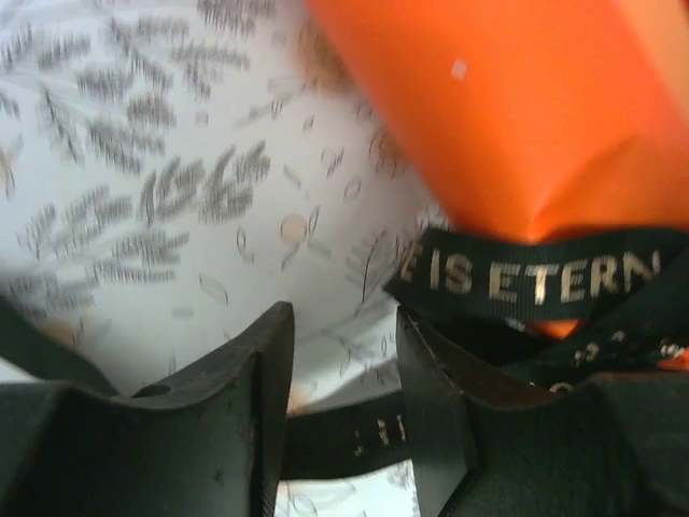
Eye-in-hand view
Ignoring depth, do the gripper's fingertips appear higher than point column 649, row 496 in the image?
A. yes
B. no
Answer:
A
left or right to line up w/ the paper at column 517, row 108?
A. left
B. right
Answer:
B
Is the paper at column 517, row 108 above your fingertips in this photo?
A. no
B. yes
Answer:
B
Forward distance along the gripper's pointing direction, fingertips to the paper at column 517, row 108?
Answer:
0.6 cm
